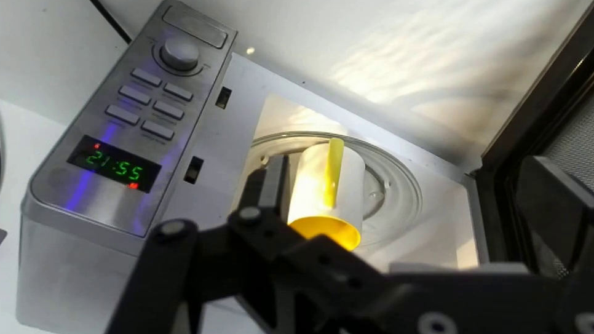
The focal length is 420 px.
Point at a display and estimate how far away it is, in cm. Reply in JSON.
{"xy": [114, 164], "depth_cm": 29.0}
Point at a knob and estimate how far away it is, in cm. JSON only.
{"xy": [179, 53], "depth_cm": 36.3}
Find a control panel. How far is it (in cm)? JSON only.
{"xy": [128, 135], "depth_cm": 30.6}
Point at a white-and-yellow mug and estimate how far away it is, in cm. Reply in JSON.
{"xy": [316, 197], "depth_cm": 43.5}
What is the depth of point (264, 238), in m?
0.105
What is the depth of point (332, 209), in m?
0.424
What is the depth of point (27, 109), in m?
0.581
